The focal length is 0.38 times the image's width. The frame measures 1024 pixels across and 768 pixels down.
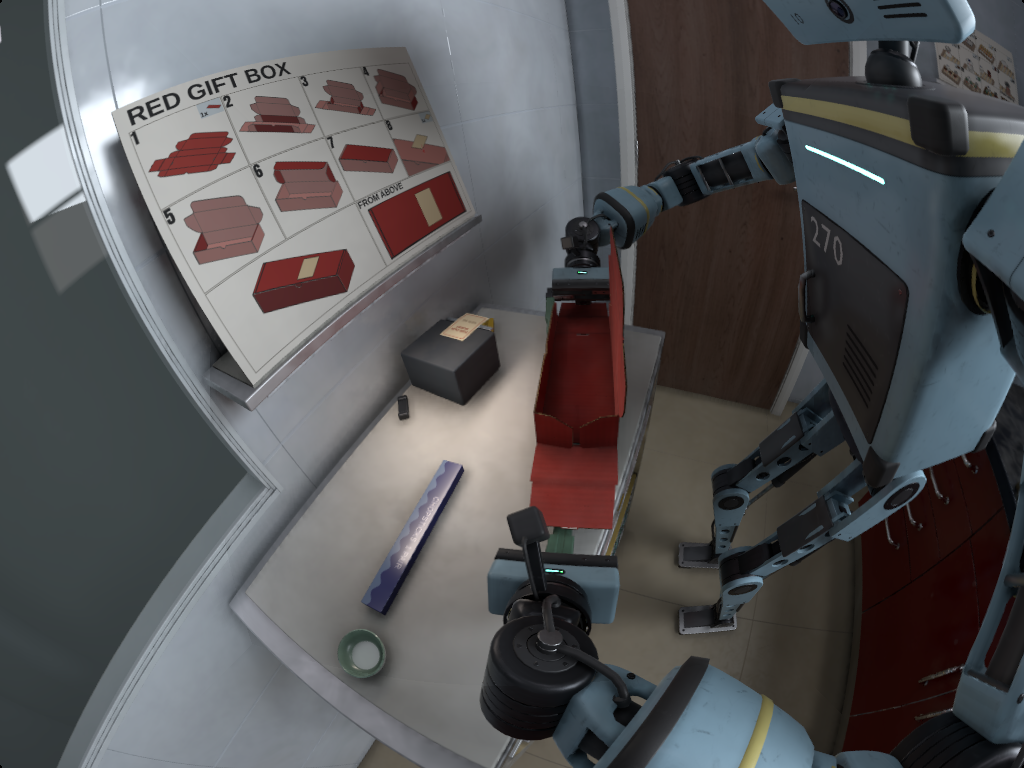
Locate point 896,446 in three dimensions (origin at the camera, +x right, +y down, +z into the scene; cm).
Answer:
(45.5, 7.4, 28.8)

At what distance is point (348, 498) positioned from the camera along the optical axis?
19.55 inches

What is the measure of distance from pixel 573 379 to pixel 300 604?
0.501m

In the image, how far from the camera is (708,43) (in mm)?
739

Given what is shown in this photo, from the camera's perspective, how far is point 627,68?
0.906 metres

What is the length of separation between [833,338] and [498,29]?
947mm

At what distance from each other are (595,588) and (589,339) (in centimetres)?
45.9

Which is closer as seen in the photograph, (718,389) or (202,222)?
(202,222)

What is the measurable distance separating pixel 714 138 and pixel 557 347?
3.236ft

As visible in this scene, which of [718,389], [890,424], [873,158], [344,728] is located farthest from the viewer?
[718,389]

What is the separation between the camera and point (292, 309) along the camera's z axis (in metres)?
0.327

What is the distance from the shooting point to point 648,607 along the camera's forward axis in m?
1.022

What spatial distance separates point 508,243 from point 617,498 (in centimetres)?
71.0

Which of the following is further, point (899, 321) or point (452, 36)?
point (452, 36)

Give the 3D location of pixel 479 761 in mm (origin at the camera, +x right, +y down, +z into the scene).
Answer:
(-31, 360, 240)

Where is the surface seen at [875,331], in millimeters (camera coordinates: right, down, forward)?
(405, -59, 290)

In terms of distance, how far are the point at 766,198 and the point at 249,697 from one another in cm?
185.7

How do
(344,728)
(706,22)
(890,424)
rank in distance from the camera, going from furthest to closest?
(706,22), (344,728), (890,424)

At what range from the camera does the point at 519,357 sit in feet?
2.247

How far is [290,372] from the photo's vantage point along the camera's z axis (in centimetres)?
33.0

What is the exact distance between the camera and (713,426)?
4.982 feet

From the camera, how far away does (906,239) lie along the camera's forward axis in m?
0.191

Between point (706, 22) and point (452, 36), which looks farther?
point (706, 22)
